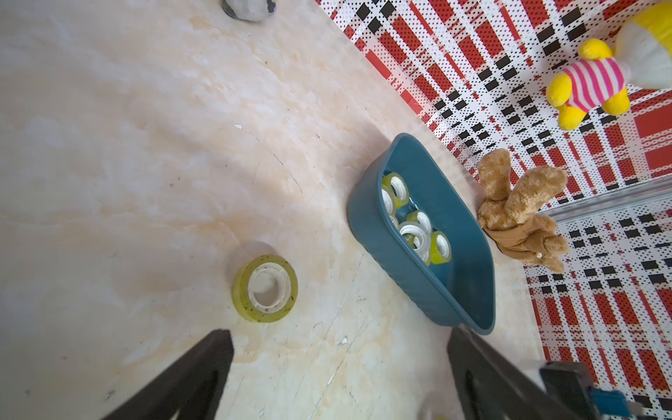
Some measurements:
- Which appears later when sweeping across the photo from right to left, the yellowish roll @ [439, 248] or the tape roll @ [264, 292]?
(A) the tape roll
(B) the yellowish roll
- A
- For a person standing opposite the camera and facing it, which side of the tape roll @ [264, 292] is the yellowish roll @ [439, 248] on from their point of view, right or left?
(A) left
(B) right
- A
